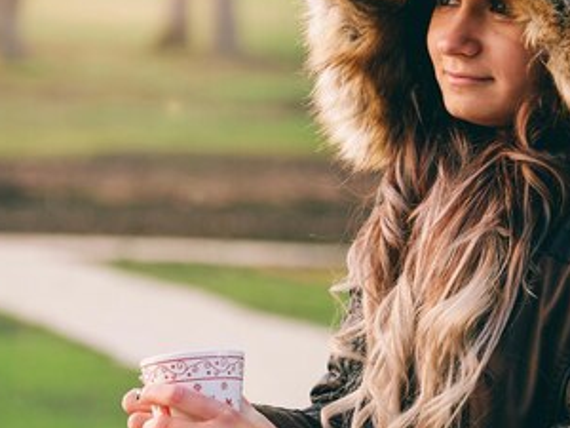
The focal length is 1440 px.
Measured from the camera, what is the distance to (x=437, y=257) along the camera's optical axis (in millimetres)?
2058

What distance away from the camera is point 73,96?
28.9 m

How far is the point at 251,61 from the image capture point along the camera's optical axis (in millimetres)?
32642

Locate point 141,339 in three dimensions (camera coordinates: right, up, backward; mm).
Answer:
(-984, -861, -9857)

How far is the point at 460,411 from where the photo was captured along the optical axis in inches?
74.9

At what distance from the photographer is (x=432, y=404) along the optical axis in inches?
75.1

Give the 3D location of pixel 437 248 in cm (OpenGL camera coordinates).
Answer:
(22, -5, -207)

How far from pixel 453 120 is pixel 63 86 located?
2764cm

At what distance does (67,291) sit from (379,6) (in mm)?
9803

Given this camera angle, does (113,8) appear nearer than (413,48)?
No

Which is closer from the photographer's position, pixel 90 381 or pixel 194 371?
pixel 194 371

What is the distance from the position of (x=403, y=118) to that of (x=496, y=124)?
0.28 meters

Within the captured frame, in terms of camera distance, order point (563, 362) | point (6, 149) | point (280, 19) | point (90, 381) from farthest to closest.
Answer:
1. point (280, 19)
2. point (6, 149)
3. point (90, 381)
4. point (563, 362)

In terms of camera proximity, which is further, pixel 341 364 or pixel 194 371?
pixel 341 364

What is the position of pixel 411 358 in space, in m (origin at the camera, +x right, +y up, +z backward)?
(0.18, -0.20, -2.05)

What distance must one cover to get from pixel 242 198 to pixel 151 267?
6329 mm

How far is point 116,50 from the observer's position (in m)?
32.8

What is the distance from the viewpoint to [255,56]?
33085 mm

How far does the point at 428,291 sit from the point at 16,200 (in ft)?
53.8

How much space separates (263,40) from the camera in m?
34.2

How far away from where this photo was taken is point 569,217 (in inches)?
76.0

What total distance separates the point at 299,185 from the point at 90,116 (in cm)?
761

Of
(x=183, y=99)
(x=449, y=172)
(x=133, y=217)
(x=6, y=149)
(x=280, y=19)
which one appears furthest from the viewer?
(x=280, y=19)
